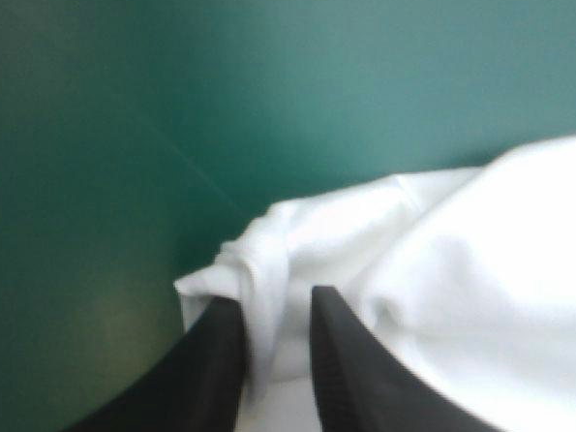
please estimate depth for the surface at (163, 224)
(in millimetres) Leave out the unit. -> 147
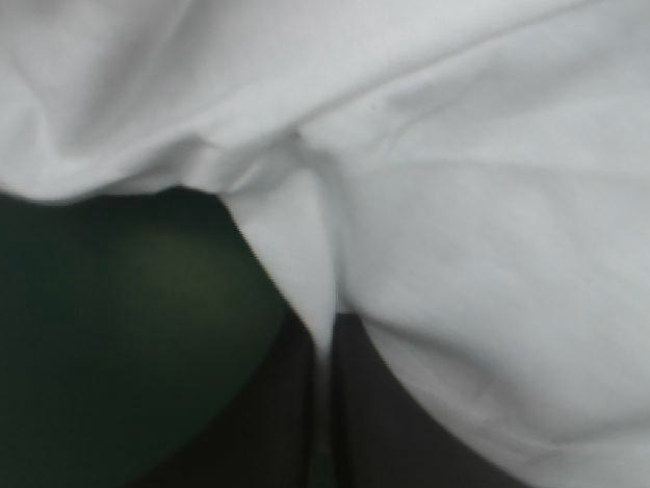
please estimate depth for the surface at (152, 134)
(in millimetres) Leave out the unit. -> 99
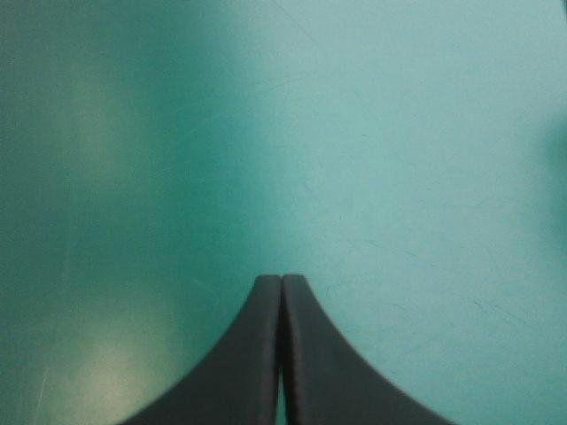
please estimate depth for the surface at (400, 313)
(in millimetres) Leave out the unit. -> 331
